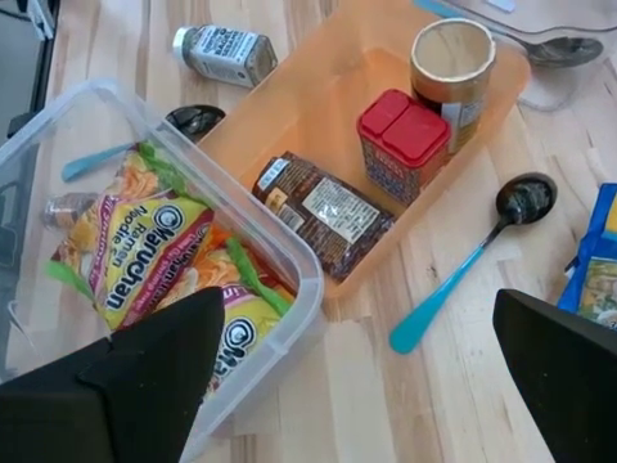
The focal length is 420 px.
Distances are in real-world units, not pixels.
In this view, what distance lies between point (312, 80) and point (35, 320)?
370 mm

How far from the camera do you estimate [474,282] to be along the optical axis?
34.4 centimetres

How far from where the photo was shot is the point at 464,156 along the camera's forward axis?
33.0cm

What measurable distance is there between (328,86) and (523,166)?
212 millimetres

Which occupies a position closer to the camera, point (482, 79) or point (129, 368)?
point (129, 368)

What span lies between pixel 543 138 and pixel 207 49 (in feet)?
1.150

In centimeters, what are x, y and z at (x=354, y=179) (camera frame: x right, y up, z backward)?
(4.4, 5.0, -40.3)

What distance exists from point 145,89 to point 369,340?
0.393 metres

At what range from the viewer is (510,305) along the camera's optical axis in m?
0.098

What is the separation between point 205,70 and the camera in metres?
0.474

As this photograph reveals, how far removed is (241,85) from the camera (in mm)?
476

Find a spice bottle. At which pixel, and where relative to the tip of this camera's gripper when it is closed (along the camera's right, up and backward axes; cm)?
(225,52), offset (-10.1, 20.9, -33.5)

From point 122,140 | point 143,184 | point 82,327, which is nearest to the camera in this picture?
point 143,184

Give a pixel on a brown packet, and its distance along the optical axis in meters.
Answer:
(324, 211), 0.385 meters

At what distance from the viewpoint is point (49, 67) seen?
0.564m

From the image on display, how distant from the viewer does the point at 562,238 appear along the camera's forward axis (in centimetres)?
34.0

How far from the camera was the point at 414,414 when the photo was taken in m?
0.320

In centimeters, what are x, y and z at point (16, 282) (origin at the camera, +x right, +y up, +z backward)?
(-30.4, -5.3, -44.1)

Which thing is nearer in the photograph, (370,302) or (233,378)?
(233,378)

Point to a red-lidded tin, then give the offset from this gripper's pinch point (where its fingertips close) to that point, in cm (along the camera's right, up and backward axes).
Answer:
(402, 135), offset (5.8, 9.1, -20.4)

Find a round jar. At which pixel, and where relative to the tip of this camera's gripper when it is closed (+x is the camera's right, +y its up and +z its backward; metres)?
(453, 58), offset (0.090, 0.143, -0.187)
